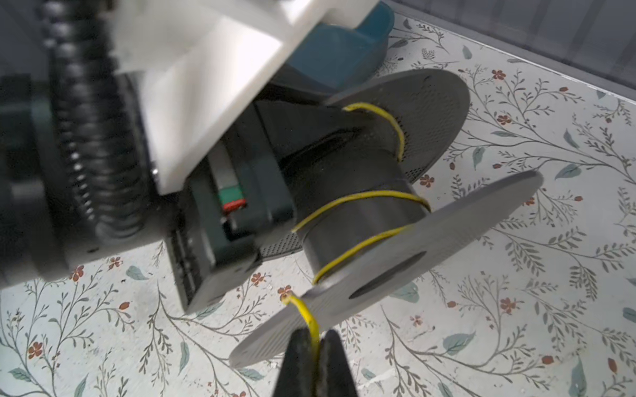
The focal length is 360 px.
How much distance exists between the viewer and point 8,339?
40.8 centimetres

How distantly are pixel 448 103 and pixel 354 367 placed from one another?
0.246 meters

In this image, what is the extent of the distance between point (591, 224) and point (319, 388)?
0.409 meters

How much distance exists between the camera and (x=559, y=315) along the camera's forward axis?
1.128 feet

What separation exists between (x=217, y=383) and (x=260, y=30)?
1.176 ft

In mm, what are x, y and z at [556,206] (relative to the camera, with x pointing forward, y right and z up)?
(387, 256, -6)

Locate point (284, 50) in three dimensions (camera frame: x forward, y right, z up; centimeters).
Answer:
(7.6, -0.8, 3.1)

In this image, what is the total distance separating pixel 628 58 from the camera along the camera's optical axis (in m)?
0.438

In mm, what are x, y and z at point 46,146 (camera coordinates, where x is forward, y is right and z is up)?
(92, -71, 13)

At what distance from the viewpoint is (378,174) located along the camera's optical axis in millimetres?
197

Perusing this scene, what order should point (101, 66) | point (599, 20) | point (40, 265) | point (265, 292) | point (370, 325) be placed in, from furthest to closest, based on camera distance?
point (599, 20) → point (265, 292) → point (370, 325) → point (40, 265) → point (101, 66)

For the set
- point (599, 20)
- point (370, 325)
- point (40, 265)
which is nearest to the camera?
point (40, 265)

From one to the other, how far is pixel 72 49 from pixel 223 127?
38 millimetres

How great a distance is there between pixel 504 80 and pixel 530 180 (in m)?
0.385

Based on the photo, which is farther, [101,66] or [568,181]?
[568,181]

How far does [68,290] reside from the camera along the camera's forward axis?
42.4cm

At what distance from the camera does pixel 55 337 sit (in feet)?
1.316

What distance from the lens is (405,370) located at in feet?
1.124

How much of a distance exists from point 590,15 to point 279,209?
53.3cm

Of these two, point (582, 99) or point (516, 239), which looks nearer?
point (516, 239)

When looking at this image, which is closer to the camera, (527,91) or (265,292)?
(265,292)

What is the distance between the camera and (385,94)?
6.58 inches

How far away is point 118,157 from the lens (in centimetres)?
6.7
